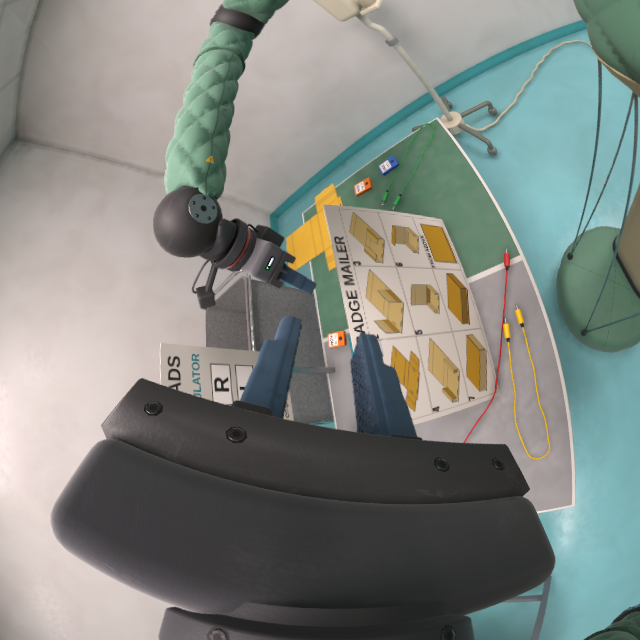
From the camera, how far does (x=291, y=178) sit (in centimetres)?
220.8

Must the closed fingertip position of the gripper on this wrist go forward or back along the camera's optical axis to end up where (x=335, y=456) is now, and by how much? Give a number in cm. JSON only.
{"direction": "back", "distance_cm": 9.6}

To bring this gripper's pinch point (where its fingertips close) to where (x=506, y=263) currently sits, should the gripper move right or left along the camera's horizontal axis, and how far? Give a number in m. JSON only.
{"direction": "right", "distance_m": 0.378}

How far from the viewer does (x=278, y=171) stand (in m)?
2.10

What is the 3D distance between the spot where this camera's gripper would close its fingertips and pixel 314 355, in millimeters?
1343

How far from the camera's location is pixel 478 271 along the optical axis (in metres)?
0.53

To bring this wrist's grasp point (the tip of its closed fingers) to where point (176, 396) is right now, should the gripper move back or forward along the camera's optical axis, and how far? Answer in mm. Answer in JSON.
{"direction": "back", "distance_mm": 93}

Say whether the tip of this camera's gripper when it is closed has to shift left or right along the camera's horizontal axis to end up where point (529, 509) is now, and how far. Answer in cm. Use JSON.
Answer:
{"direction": "right", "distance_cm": 5.0}

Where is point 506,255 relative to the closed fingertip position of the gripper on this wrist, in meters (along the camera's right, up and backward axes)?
(0.380, 0.144, -0.318)

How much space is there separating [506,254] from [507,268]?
0.097 ft

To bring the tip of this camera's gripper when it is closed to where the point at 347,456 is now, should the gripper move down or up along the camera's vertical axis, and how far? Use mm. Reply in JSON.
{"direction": "down", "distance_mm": 19}

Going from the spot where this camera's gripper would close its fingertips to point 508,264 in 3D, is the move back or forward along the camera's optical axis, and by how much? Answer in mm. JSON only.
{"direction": "forward", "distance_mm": 315}

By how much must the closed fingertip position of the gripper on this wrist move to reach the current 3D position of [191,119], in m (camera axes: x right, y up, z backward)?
(-0.172, 0.273, -0.116)

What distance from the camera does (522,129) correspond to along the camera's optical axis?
1056 mm

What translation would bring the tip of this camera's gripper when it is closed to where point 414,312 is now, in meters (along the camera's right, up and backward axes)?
(0.162, 0.025, -0.315)

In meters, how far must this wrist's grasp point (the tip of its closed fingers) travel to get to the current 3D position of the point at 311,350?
1.34

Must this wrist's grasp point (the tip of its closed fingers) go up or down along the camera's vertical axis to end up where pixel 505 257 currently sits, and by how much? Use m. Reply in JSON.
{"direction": "up", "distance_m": 0.140}

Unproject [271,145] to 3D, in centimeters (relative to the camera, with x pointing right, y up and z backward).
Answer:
(-37.6, 135.2, -183.0)
